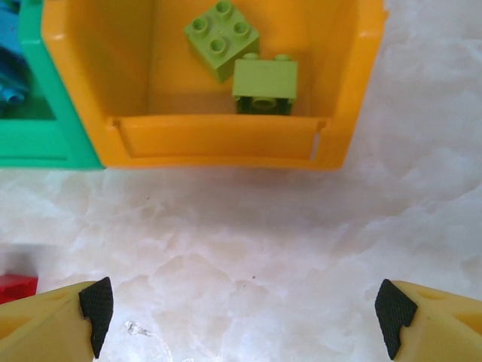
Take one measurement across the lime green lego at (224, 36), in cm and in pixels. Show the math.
Physical size ~ 3.2 cm
Edge pixels: (200, 58), (245, 19)
Size in the image = sqrt((245 - 200)**2 + (58 - 19)**2) = 60 px
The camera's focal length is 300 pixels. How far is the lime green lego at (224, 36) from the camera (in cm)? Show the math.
Distance from the camera = focal length * physical size / size in the image = 300 * 3.2 / 60 = 16.0 cm
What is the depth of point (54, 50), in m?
0.11
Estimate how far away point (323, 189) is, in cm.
17.2
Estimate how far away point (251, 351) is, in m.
0.16
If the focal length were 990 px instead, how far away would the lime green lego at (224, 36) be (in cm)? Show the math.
Distance from the camera = focal length * physical size / size in the image = 990 * 3.2 / 60 = 52.8 cm
